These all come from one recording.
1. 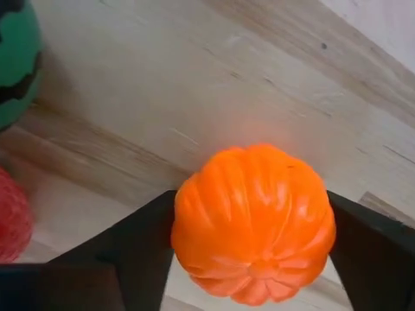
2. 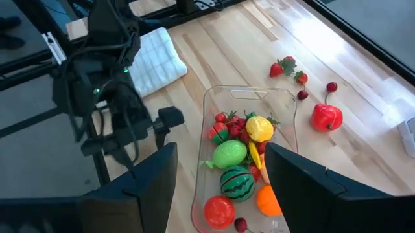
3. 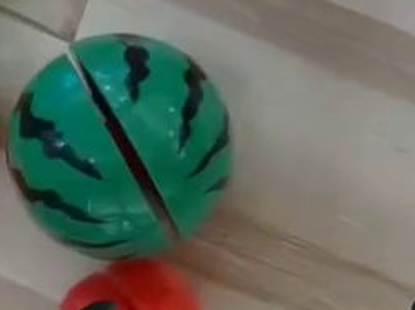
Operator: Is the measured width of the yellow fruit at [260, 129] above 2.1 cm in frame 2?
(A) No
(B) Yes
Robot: (B)
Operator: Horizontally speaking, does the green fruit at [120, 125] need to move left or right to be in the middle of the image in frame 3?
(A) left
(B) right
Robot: (B)
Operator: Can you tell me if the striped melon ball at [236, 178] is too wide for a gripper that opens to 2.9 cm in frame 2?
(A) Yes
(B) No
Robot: (A)
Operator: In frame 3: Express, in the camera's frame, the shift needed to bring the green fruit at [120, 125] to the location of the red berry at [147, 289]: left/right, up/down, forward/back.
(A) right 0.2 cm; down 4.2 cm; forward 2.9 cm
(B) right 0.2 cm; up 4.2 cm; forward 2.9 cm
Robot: (A)
